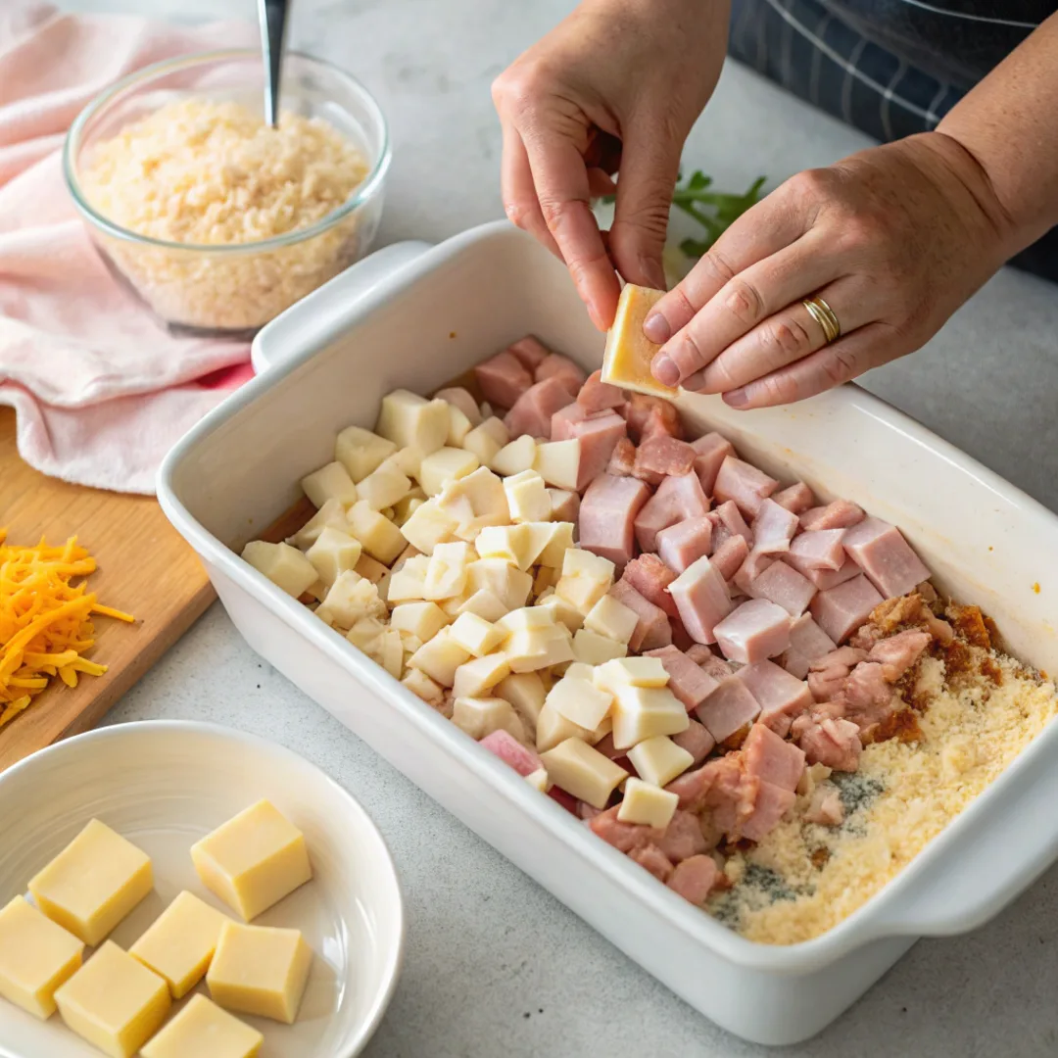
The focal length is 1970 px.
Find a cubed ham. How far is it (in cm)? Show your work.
Position in the image: (611, 516)
Edge pixels: (604, 557), (619, 477)
Size in the image = sqrt((619 - 604)^2 + (557 - 477)^2) = 81 px
True size: about 2.5 cm
Depth = focal length * true size / size in the image = 1970 * 2.5 / 81 = 60.8 cm
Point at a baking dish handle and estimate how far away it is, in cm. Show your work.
Position in the image: (328, 305)
Edge pixels: (252, 360), (417, 239)
Size in the image = sqrt((417 - 252)^2 + (360 - 239)^2) = 205 px
True size: about 6.5 cm
Depth = focal length * true size / size in the image = 1970 * 6.5 / 205 = 62.5 cm
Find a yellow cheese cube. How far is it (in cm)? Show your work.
Position in the image: (93, 883)
Edge pixels: (49, 917), (135, 847)
Size in the image = sqrt((135 - 49)^2 + (917 - 847)^2) = 111 px
True size: about 2.9 cm
Depth = focal length * true size / size in the image = 1970 * 2.9 / 111 = 51.5 cm
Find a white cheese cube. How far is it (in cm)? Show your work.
Position in the image: (583, 771)
Edge pixels: (545, 751), (616, 789)
Size in the image = sqrt((616 - 545)^2 + (789 - 751)^2) = 81 px
True size: about 2.1 cm
Depth = focal length * true size / size in the image = 1970 * 2.1 / 81 = 51.1 cm
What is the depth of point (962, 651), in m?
0.562
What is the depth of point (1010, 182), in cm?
56.1
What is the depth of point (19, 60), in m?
0.749
